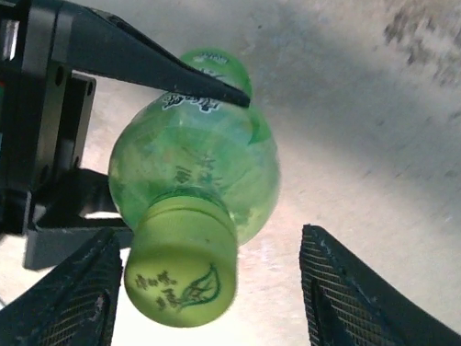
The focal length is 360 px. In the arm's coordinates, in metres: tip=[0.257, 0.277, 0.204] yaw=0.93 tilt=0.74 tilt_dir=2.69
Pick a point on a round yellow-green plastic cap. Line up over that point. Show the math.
Round yellow-green plastic cap: pixel (181, 271)
Spot straight below the gripper: (210, 245)
Error right in the picture: about -0.006 m
Error up in the picture: about -0.006 m
Picture right, in the arm's axes = (cos(yaw), sin(yaw)) = (cos(0.93), sin(0.93)) = (0.598, 0.802)
Picture up, in the arm's axes = (-sin(yaw), cos(yaw)) = (-0.802, 0.598)
Move = error right * picture right + error up * picture up = -0.006 * (0.598, 0.802) + (-0.006) * (-0.802, 0.598) = (0.001, -0.008) m
Target = tip + move = (0.257, 0.277) + (0.001, -0.008) = (0.258, 0.269) m
Distance to move = sqrt(0.001^2 + (-0.008)^2) = 0.008 m
Lined up before the move (within 0.02 m)? 0.008 < 0.02, so yes
